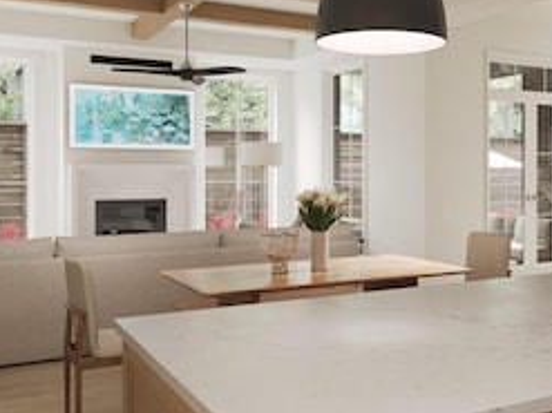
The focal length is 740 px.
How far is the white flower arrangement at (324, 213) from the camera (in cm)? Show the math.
Edge pixels: (297, 210), (346, 210)
Real size ≈ 27.4 cm
Apparent size = 346 - 297 = 49 px
Depth = focal length · real size / apparent size = 740 · 27.4 / 49 = 413.8 cm
